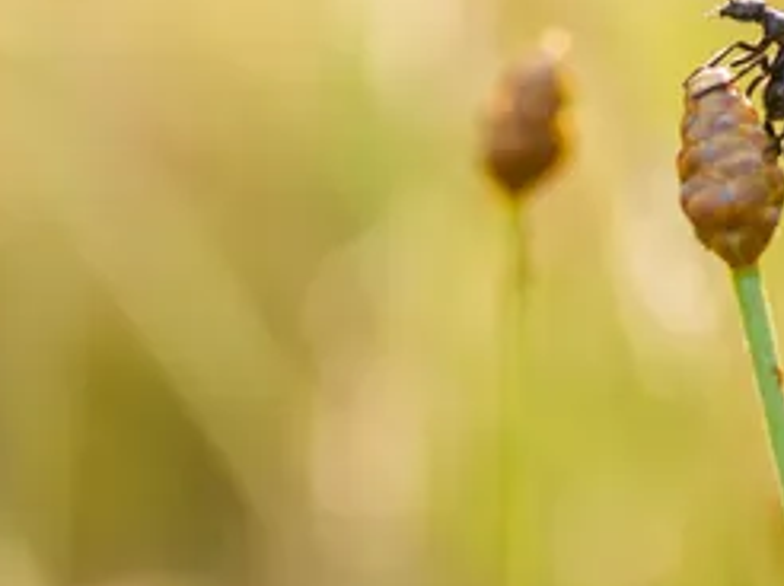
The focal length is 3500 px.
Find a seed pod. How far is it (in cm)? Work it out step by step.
Pixel: (728, 170)
Opposite edges: (709, 68), (747, 265)
Span in the image = √((747 − 709)² + (265 − 68)²) = 201 px
True span ≈ 1.4 cm
Depth = focal length × true span / span in the image = 3500 × 1.4 / 201 = 24.4 cm
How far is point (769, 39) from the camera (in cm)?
29.0
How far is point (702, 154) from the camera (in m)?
0.240
